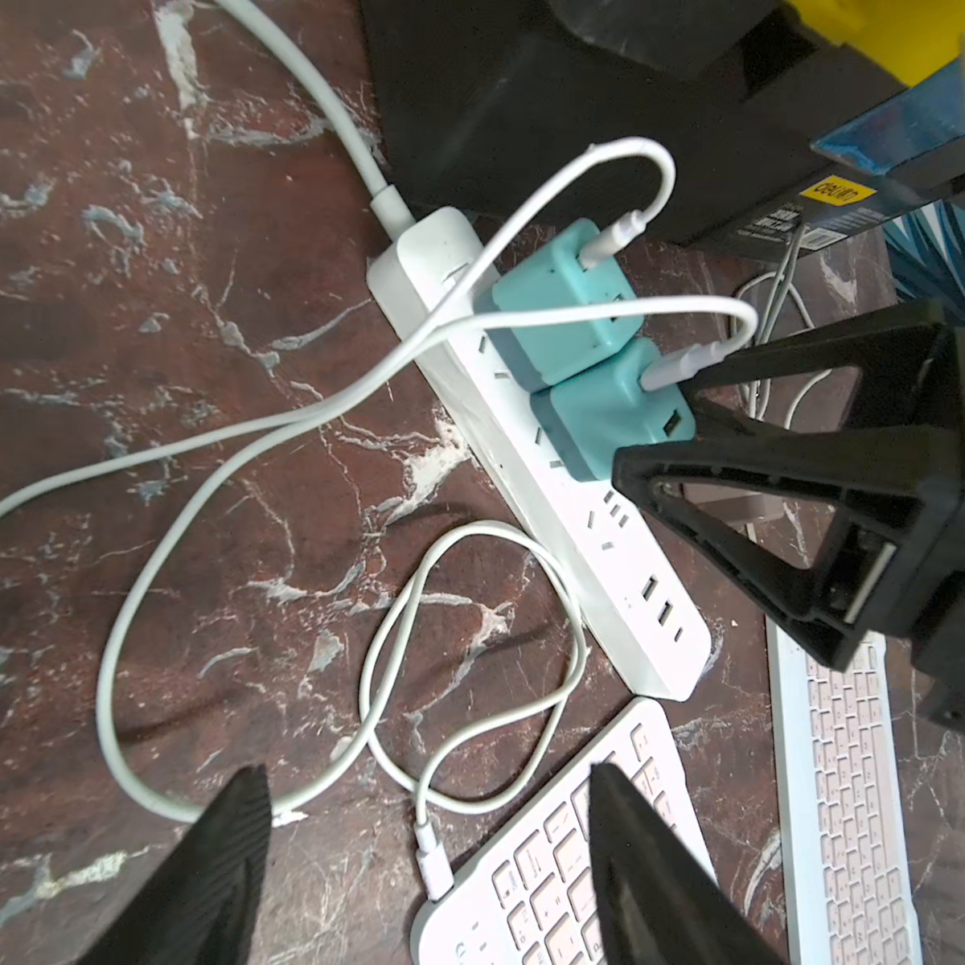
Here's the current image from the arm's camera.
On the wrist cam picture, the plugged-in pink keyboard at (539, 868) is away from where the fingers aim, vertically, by 137 mm down.
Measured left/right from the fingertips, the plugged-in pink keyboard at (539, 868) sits 46 mm right.
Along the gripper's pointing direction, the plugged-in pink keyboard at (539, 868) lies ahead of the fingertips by 64 mm.
